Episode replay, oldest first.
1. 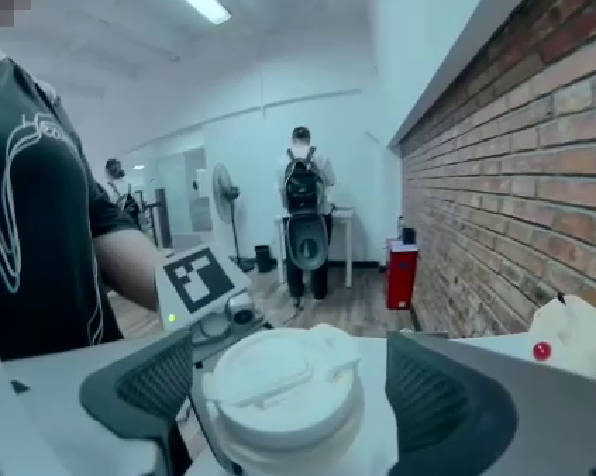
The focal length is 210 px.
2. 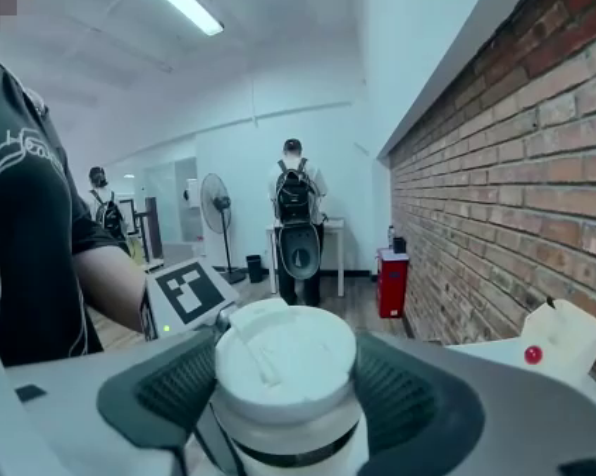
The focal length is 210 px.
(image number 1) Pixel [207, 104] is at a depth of 8 feet.
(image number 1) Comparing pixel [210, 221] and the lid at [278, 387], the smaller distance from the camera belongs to the lid at [278, 387].
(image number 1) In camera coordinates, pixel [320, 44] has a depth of 6 feet.
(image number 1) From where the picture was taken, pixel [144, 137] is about 9 feet away.
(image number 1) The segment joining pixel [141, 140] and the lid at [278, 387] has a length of 14 feet.
